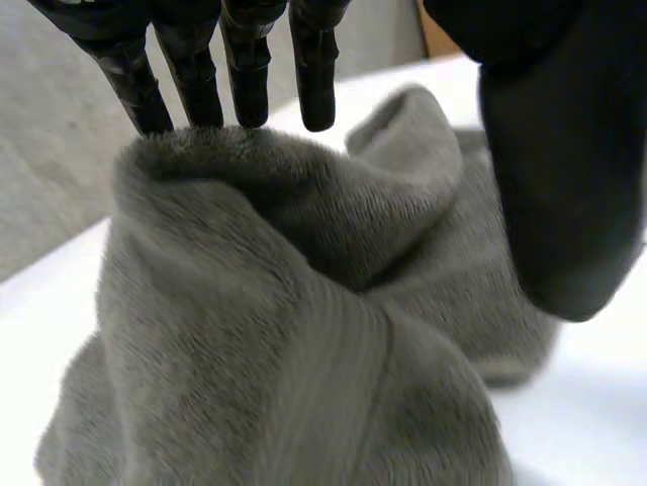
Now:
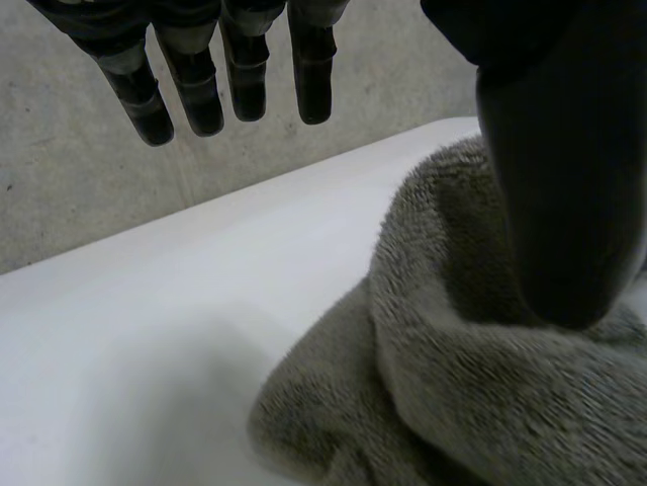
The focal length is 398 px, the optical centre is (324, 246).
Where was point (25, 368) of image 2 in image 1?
out of view
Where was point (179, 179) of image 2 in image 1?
[55, 215]
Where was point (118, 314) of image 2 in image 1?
[0, 358]
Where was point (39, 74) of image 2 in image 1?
out of view
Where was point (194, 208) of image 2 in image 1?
[78, 237]
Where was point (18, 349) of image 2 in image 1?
out of view
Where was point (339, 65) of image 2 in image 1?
hidden
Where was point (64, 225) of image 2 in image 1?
out of view
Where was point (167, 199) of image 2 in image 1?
[48, 236]
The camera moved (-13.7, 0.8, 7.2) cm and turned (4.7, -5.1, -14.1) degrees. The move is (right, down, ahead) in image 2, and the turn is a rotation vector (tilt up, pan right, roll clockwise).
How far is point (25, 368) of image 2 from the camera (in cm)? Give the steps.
Match in image 1: out of view, so can't triangulate
Depth by eye ~ 31.4 cm
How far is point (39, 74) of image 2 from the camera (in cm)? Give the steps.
Match in image 1: out of view, so can't triangulate
Depth by eye ~ 47.9 cm
